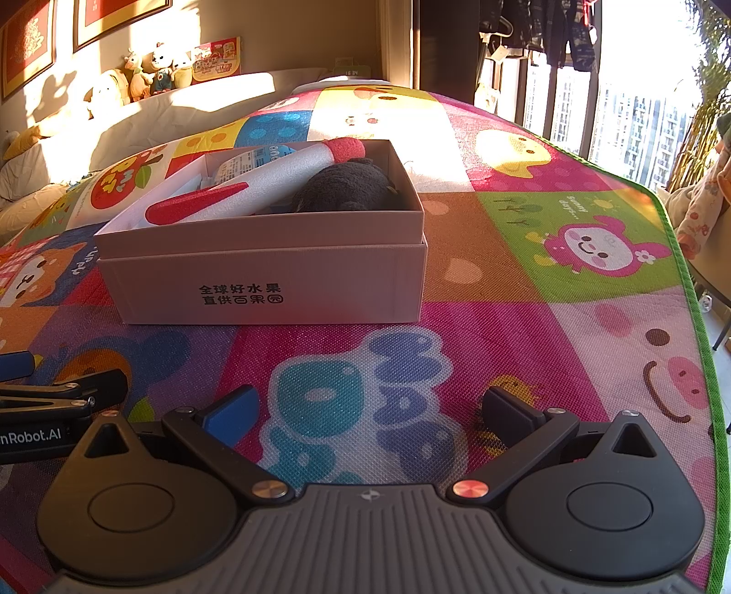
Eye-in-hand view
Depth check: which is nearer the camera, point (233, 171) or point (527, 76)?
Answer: Point (233, 171).
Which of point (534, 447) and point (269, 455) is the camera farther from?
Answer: Point (269, 455).
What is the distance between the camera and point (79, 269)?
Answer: 0.258 m.
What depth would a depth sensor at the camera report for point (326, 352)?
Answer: 0.179 m.
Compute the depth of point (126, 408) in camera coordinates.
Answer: 0.141 m.
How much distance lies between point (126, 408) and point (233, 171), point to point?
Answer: 0.206 m.
